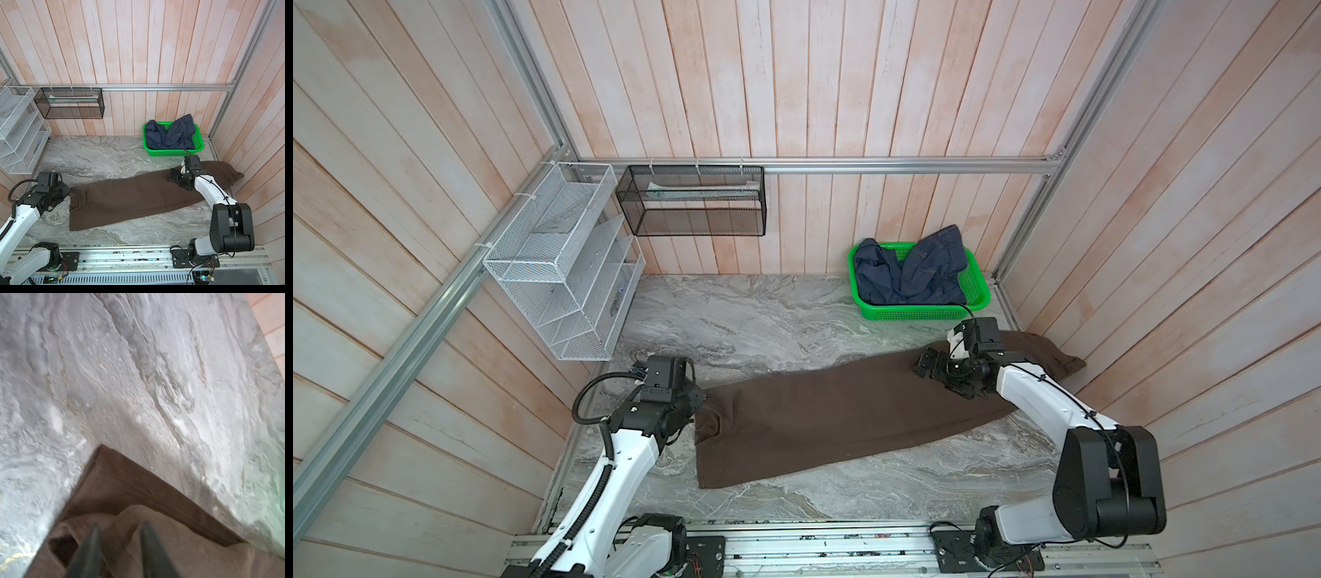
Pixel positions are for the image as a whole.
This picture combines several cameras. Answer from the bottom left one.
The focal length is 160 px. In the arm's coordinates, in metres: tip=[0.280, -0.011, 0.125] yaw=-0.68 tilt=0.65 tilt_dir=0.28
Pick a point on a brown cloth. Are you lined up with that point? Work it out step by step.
Brown cloth: pixel (118, 490)
Where the gripper would land if lowered straight down: (81, 489)
Gap right in the image ≈ 0.048 m
Gap up in the image ≈ -0.006 m
Image right, in the arm's axes = (cos(yaw), sin(yaw)) = (cos(-0.68), sin(-0.68)) = (0.778, -0.629)
Image up, in the arm's axes = (-sin(yaw), cos(yaw)) = (0.629, 0.778)
Move = gap right · image right + gap up · image up = 0.048 · (0.778, -0.629) + (-0.006) · (0.629, 0.778) = (0.034, -0.035) m
New position = tip + move = (0.280, -0.011) + (0.034, -0.035) = (0.314, -0.046) m
Distance to move = √(0.034² + (-0.035)²) = 0.049 m
Lined up (within 0.02 m)? 0.049 ≥ 0.02, so no
